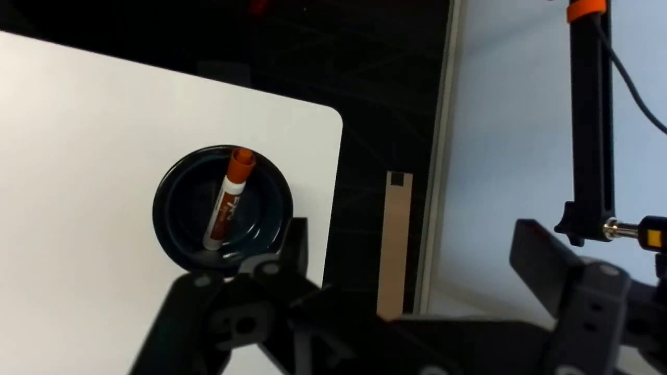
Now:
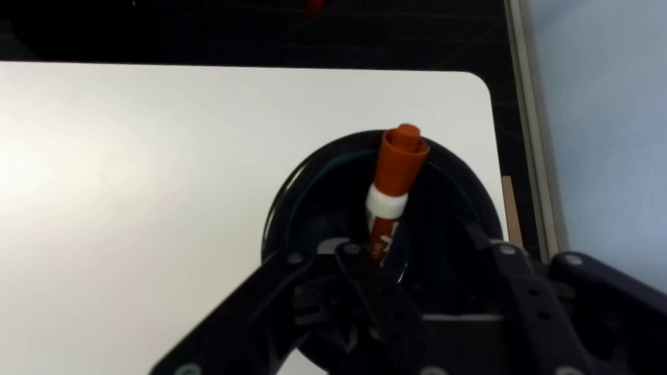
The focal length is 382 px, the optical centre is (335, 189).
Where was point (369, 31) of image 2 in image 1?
[323, 17]
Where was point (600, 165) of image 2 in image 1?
[476, 181]
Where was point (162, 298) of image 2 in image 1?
[88, 213]
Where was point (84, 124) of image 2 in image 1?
[51, 88]
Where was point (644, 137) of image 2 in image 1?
[509, 168]
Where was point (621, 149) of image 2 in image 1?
[492, 173]
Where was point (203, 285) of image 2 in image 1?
[117, 210]
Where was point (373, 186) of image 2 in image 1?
[222, 176]
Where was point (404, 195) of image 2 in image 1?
[237, 184]
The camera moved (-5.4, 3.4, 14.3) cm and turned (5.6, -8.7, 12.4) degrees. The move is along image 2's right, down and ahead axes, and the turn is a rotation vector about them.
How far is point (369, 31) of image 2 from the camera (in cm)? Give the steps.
In image 1: (323, 17)
Lens distortion: small
Corrected for the turn = (323, 17) rotated by (-5.6, 8.7, -12.4) degrees = (349, 60)
Disparity in y = 60 − 31 = 29 px
Pixels from centre = 60 − 189 = -129 px
Depth = (focal length × move down − pixels from centre × move ahead) ÷ disparity = (382 × 3.4 − (-129) × 14.3) ÷ 29 = (1298.8 − (-1844.7)) ÷ 29 = 3143.5 ÷ 29 = 108.4 cm
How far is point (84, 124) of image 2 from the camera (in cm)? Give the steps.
In image 1: (51, 88)
Lens distortion: small
Corrected for the turn = (51, 88) rotated by (-5.6, 8.7, -12.4) degrees = (126, 185)
Disparity in y = 185 − 124 = 61 px
Pixels from centre = 185 − 189 = -4 px
Depth = (focal length × move down − pixels from centre × move ahead) ÷ disparity = (382 × 3.4 − (-4) × 14.3) ÷ 61 = (1298.8 − (-57.2)) ÷ 61 = 1356 ÷ 61 = 22.2 cm
